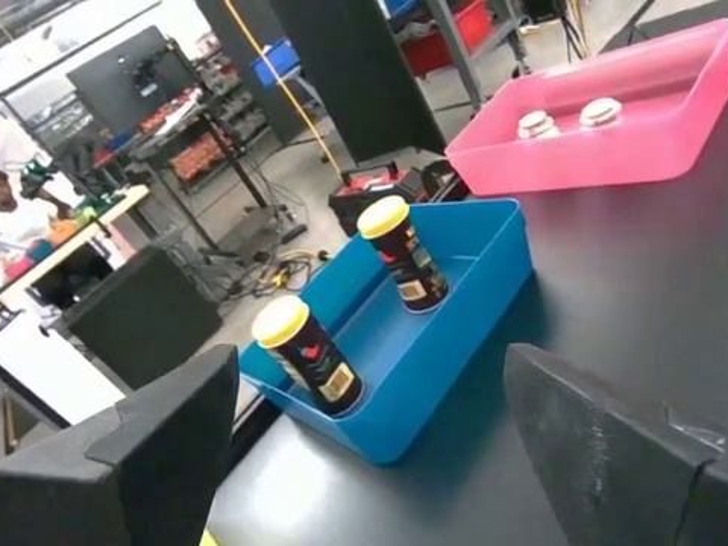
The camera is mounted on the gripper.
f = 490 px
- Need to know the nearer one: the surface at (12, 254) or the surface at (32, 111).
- The surface at (12, 254).
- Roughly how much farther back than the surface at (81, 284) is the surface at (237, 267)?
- 66 centimeters.
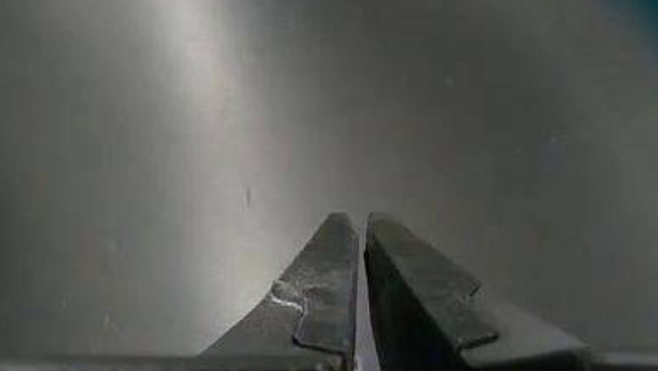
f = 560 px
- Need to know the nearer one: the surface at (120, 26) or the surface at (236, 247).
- The surface at (236, 247).
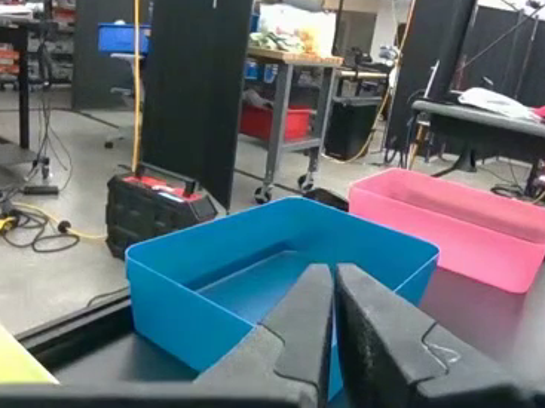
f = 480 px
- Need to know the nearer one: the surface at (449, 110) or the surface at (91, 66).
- The surface at (449, 110).
